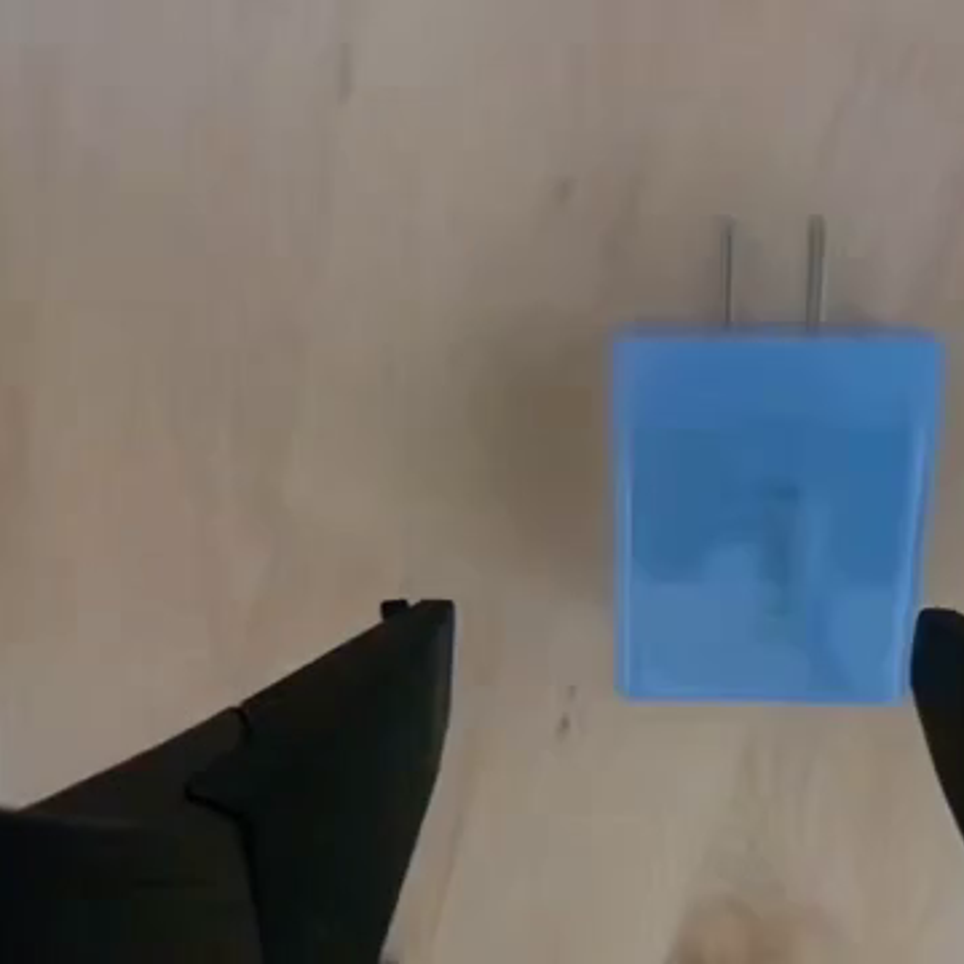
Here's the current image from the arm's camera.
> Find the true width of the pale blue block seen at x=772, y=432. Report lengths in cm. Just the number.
4
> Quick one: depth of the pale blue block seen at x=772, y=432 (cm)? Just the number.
12
